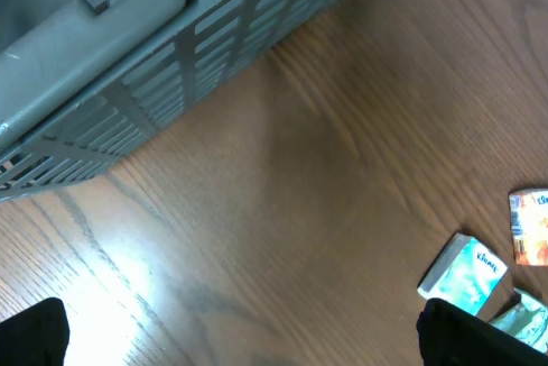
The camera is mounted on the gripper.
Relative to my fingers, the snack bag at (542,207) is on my right.
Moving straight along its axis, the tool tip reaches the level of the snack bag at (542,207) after 242 millimetres.
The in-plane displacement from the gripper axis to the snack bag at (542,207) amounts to 298 millimetres right and 97 millimetres down.
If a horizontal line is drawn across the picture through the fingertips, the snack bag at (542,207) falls above it.
